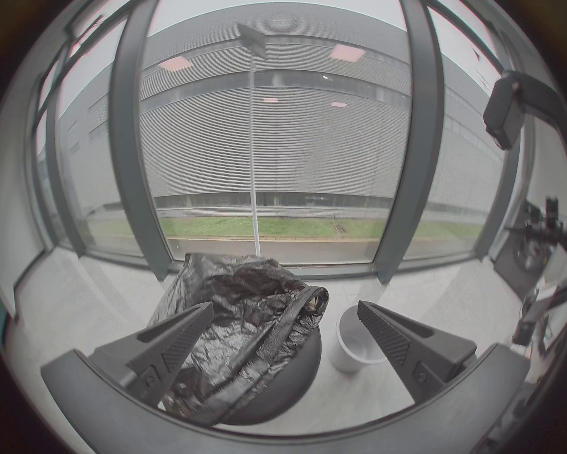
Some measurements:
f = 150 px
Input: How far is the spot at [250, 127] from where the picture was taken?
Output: approximately 58.5 centimetres
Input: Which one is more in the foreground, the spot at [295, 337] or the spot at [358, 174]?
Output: the spot at [295, 337]
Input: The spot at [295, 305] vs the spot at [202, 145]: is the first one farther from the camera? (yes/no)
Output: no
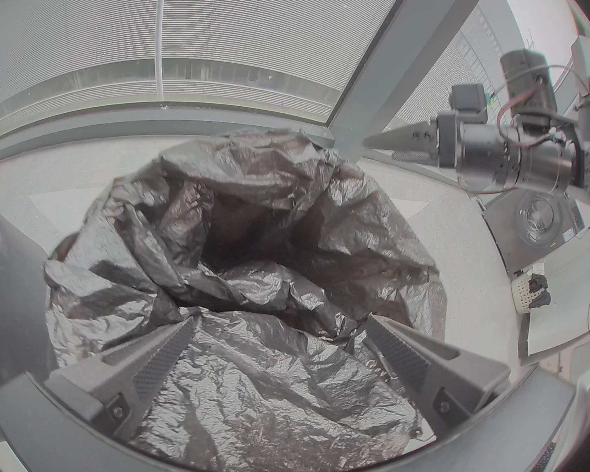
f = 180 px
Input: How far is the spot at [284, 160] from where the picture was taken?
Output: approximately 11.7 centimetres
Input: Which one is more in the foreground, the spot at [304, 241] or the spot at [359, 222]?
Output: the spot at [359, 222]
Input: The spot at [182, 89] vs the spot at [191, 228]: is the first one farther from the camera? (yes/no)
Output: yes
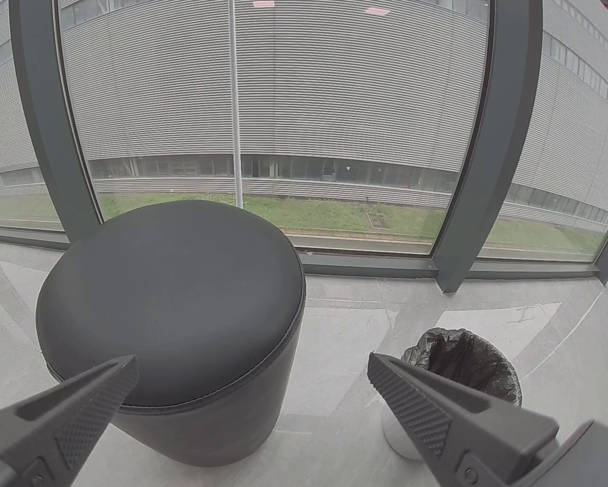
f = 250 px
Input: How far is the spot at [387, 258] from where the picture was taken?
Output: approximately 97.7 centimetres
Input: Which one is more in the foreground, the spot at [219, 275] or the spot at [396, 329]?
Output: the spot at [219, 275]
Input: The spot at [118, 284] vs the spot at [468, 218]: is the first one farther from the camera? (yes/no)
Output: no
